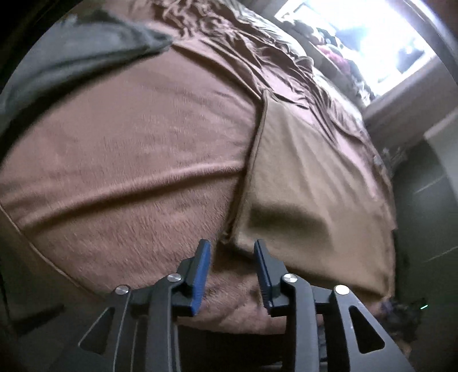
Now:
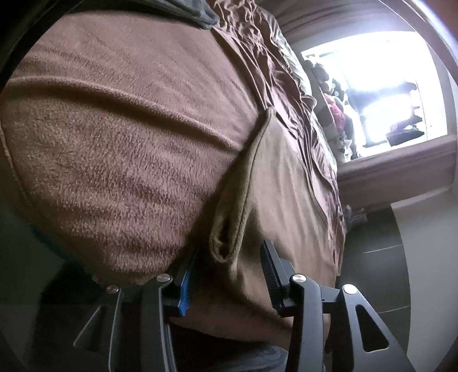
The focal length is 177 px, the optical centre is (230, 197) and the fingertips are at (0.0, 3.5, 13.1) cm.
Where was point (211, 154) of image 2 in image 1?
[220, 188]
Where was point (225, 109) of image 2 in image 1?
[220, 129]
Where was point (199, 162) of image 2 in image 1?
[211, 204]
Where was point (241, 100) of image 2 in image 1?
[233, 107]
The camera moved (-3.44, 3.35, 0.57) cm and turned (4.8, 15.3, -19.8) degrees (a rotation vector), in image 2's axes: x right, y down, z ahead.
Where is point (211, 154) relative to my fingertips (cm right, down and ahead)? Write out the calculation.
In image 1: (220, 188)
Lens distortion: small
Corrected for the turn = (220, 188) rotated by (-4.8, -15.3, 19.8) degrees = (173, 191)
Parallax in x = 173 − 211 = -38 px
Pixels from centre = 173 − 230 = -57 px
Depth = (focal length × move right − pixels from centre × move ahead) ÷ parallax = (177 × (-3.44) − (-57) × 0.57) ÷ (-38) = (-608.88 − (-32.49)) ÷ (-38) = -576.39 ÷ (-38) = 15.2 cm
Right of the camera = (x − centre x) × depth ÷ focal length = (211 − 230) × 15.2 ÷ 177 = -1.6 cm
Down from the camera = (y − centre y) × depth ÷ focal length = (154 − 197) × 15.2 ÷ 177 = -3.7 cm
From the fingertips = (right, down, depth) − fingertips = (-1.6, -3.7, 15.2) − (0.0, 3.5, 13.1) = (-1.6, -7.2, 2.1) cm
Would the fingertips close on that exact spot? no
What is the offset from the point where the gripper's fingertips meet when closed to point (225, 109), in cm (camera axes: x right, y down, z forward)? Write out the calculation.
In image 1: (220, 129)
Lens distortion: small
Corrected for the turn = (220, 129) rotated by (-4.8, -15.3, 19.8) degrees = (195, 136)
Parallax in x = 195 − 225 = -30 px
Pixels from centre = 195 − 230 = -35 px
Depth = (focal length × move right − pixels from centre × move ahead) ÷ parallax = (177 × (-3.44) − (-35) × 0.57) ÷ (-30) = (-608.88 − (-19.95)) ÷ (-30) = -588.93 ÷ (-30) = 19.6 cm
Right of the camera ≈ -0.5 cm
Down from the camera ≈ -10.7 cm
From the fingertips = (right, down, depth) − fingertips = (-0.5, -10.7, 19.6) − (0.0, 3.5, 13.1) = (-0.5, -14.2, 6.5) cm
Would the fingertips close on that exact spot? no
